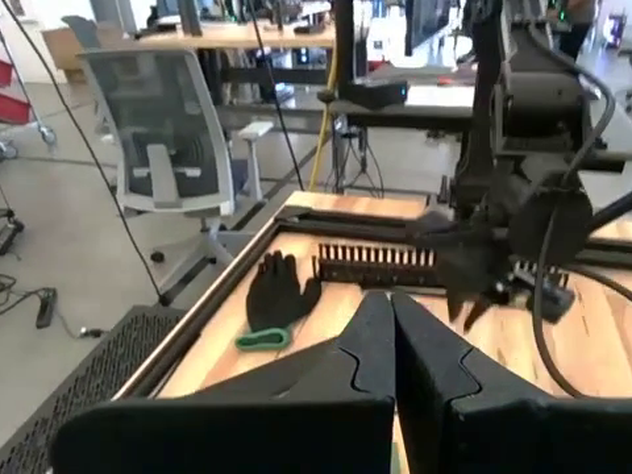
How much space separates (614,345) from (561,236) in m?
0.33

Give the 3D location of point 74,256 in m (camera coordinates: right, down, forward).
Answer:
(-1.388, 0.112, 2.591)

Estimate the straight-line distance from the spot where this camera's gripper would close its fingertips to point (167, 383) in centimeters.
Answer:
53.6

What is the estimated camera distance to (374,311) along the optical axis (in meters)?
0.09

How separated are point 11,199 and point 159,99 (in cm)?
235.9

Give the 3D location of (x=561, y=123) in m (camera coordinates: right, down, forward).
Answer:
(0.206, -0.096, 0.339)

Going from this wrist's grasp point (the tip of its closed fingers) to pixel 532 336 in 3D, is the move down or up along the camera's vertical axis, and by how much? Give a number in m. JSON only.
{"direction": "down", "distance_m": 0.119}

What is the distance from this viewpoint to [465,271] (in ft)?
1.30

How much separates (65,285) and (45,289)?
8.8cm

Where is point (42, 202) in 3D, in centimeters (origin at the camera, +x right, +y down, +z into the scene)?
(-195.8, -25.0, 325.1)

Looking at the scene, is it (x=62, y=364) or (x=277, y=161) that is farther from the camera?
(x=277, y=161)

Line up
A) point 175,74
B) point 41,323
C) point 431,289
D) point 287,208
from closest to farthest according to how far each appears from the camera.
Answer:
point 431,289 < point 287,208 < point 175,74 < point 41,323

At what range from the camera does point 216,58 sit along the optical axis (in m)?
2.93

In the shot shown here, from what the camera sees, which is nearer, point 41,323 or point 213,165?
point 213,165

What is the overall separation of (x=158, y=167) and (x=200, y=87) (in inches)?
14.87

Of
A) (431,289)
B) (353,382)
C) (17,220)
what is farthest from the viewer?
(17,220)

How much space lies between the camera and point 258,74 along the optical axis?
290.4 cm

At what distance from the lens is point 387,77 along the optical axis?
111.9 centimetres

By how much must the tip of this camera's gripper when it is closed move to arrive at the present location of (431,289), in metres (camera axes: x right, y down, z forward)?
(0.167, 0.064, 0.568)

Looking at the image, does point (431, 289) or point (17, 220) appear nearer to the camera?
point (431, 289)

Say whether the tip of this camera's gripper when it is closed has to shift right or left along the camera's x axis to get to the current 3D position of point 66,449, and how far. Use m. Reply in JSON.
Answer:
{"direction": "left", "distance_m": 0.041}

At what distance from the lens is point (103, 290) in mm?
2274

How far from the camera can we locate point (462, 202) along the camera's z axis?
0.69 meters

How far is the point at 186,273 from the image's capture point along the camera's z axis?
223.8 centimetres

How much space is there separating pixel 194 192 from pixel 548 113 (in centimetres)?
164.2

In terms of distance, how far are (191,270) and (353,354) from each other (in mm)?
2288

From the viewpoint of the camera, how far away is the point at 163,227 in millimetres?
2758
